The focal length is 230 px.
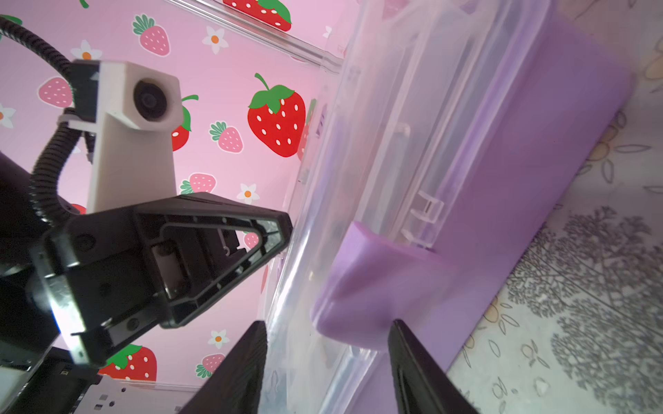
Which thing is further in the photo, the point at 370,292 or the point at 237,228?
the point at 237,228

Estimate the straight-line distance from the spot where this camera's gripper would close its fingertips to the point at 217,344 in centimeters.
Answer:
81.2

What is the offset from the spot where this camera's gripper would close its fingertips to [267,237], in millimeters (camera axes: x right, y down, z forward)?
(-30, -33, 25)

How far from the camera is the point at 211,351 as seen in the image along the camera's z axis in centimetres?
72.8

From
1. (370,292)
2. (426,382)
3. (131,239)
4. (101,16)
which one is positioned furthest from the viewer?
(101,16)

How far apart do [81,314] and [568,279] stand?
228mm

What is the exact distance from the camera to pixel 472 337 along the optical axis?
0.488ft

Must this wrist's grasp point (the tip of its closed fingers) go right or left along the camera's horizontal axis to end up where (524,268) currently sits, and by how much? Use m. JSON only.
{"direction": "right", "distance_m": 0.111}

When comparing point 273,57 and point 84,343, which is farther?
point 273,57

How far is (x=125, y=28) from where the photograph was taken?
1.875 feet

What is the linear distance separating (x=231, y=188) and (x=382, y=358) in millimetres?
643

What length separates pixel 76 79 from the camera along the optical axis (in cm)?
12.3

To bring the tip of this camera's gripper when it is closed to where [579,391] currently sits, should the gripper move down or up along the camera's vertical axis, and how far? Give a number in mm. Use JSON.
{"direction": "down", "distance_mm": 25}

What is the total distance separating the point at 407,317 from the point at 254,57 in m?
0.723

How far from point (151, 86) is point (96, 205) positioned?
0.069 m

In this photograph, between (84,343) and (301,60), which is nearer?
(84,343)

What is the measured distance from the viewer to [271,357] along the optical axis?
137 mm

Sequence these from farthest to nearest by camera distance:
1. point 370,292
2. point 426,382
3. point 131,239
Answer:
1. point 131,239
2. point 370,292
3. point 426,382

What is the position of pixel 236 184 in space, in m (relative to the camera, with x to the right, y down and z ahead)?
(-0.266, -0.049, 0.676)

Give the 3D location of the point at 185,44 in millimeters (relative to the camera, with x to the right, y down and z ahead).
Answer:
(-370, -384, 603)

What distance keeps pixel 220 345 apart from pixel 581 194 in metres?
0.883

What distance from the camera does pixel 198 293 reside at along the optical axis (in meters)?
0.123

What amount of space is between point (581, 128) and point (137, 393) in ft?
1.914

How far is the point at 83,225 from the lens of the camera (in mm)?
105

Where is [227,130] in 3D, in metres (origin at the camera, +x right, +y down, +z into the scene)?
(-0.281, -0.189, 0.652)

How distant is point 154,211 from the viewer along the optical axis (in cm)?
12.0

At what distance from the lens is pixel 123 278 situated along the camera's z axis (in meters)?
0.121
